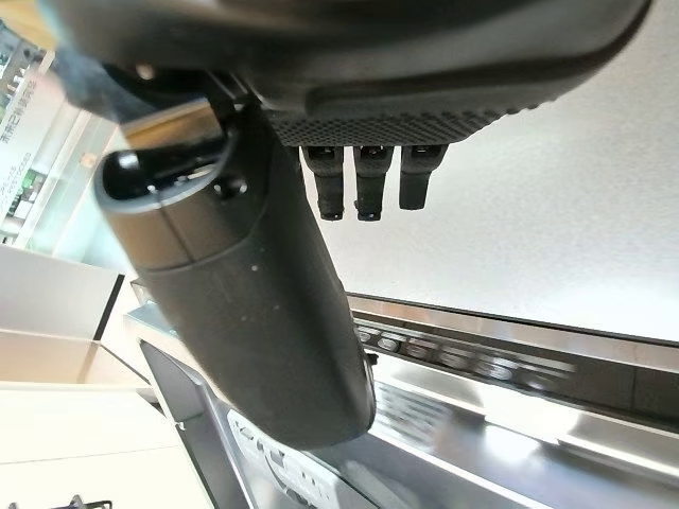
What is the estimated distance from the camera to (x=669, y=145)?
0.616 ft

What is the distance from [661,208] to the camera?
187 millimetres

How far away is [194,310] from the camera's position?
0.070 meters

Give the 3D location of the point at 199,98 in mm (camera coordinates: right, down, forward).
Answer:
(-23, -28, 54)

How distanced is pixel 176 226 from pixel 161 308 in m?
0.025

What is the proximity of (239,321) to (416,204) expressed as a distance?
0.346 ft

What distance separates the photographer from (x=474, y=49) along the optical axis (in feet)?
0.147

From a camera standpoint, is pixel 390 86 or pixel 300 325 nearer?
pixel 390 86

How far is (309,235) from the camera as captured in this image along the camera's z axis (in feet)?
0.240

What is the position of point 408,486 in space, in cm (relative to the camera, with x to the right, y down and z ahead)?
(3.5, 11.0, 16.0)

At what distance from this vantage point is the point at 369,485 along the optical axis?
0.182m

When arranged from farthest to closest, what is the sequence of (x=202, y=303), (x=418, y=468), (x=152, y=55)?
(x=418, y=468) > (x=202, y=303) > (x=152, y=55)

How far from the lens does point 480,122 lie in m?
0.067

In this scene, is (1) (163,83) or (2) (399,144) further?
(2) (399,144)

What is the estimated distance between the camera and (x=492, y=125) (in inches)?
9.79

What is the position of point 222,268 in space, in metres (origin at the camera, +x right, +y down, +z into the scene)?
(-0.023, 0.001, 0.064)

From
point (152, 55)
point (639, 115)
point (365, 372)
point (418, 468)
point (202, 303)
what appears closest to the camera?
point (152, 55)

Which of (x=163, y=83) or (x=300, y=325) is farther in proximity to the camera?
(x=300, y=325)

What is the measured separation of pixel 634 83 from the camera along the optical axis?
0.201m

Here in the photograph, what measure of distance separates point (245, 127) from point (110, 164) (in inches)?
1.07

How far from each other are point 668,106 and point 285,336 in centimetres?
26.6

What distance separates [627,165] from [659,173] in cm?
1.6

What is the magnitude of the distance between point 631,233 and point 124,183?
25.6 cm
